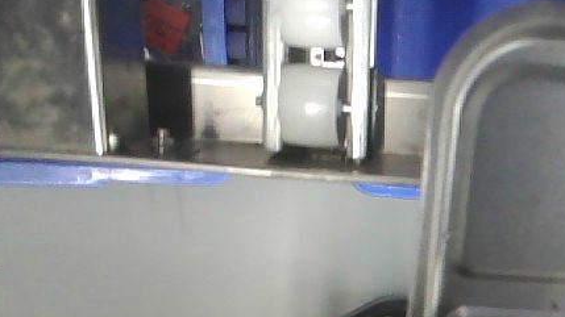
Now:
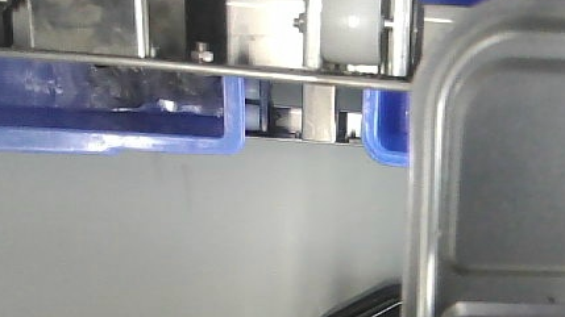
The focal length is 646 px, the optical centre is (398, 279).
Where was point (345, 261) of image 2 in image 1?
[337, 282]
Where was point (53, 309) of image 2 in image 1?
out of view
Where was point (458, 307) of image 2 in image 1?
moved
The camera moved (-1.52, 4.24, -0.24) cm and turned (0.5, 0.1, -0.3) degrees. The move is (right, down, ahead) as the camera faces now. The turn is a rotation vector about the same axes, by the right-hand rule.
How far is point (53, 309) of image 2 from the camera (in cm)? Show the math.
In image 1: out of view, so can't triangulate
Depth by eye ≈ 96.5 cm
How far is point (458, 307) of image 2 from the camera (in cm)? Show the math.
In image 1: it moved, so can't triangulate
Depth by eye ≈ 13.0 cm
